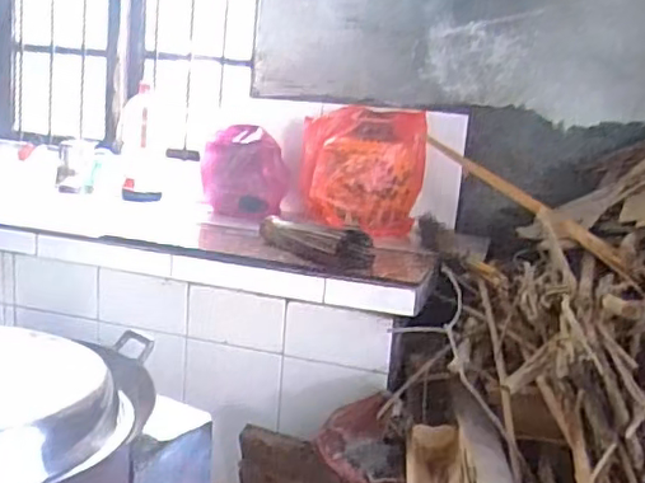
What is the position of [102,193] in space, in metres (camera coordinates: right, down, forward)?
(-0.585, -0.127, 1.871)

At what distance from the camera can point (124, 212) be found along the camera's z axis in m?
1.844

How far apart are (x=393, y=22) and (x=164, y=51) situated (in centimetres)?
65.4

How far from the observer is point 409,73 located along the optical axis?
1706 millimetres

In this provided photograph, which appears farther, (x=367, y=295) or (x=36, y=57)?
(x=36, y=57)

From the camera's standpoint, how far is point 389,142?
1547 millimetres

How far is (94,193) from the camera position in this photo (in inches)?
74.18

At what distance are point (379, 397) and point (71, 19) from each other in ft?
4.837

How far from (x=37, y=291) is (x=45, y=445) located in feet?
2.838

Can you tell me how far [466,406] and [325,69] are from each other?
3.227 feet

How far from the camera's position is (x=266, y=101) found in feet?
6.164

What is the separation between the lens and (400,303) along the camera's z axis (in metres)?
1.196

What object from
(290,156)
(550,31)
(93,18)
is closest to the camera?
(550,31)

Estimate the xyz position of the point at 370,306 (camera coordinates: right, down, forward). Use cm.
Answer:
(8.3, 11.3, 122.3)

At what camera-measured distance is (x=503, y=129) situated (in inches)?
65.65

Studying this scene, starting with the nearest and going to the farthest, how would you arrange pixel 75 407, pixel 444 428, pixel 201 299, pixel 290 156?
pixel 75 407 → pixel 444 428 → pixel 201 299 → pixel 290 156

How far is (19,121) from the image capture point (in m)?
2.129

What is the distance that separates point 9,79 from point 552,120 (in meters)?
1.565

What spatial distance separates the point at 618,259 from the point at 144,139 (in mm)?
1192

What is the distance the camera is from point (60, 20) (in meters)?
2.004

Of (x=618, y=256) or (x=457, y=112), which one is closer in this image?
(x=618, y=256)

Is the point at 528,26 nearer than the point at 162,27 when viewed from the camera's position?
Yes

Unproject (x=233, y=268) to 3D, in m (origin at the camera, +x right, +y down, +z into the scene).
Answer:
(-0.167, 0.051, 1.324)
